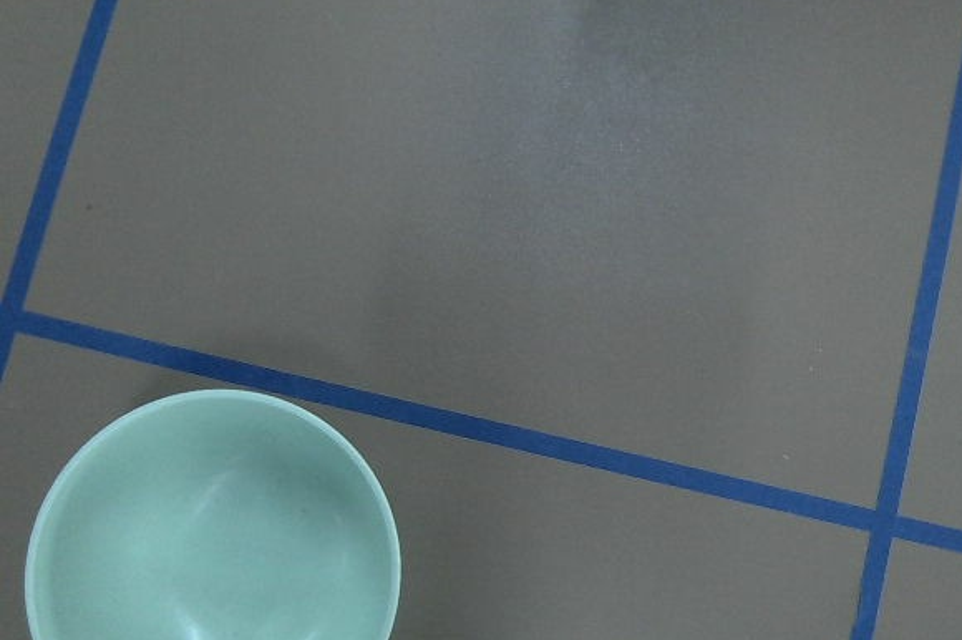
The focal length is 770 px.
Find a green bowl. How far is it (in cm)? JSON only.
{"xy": [216, 566], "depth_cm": 32.2}
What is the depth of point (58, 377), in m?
0.336
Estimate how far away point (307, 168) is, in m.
0.346
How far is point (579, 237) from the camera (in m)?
0.348
